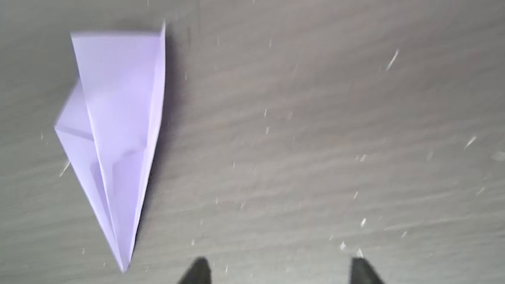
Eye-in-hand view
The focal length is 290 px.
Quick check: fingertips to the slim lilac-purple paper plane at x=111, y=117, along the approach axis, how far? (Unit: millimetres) Roughly 179 mm
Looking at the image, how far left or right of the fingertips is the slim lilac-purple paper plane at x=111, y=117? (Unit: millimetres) 155 mm left
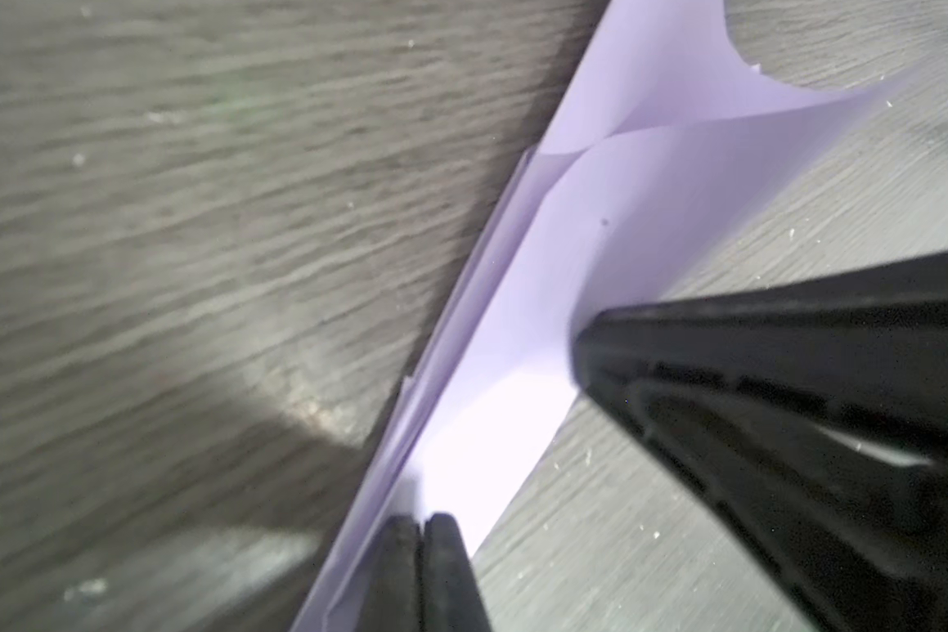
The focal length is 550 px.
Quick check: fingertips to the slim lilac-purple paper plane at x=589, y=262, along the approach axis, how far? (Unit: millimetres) Roughly 37 mm
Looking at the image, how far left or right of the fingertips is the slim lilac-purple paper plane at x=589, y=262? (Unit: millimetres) 37 mm right
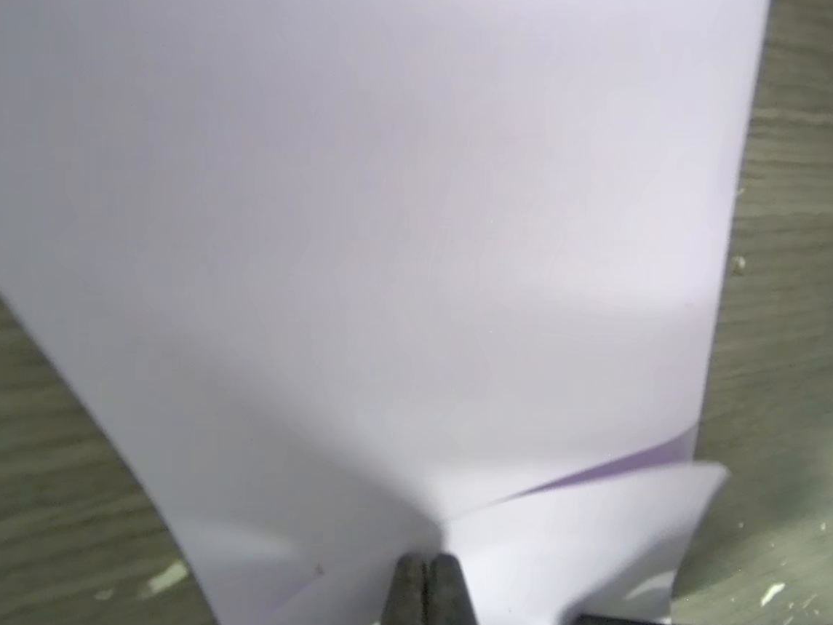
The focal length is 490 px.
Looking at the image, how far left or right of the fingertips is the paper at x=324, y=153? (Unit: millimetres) 12 mm left
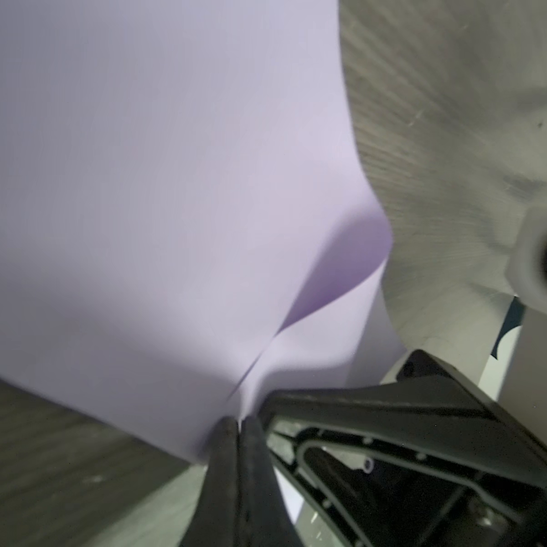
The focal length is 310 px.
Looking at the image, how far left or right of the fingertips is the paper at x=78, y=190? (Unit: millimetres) 26 mm left
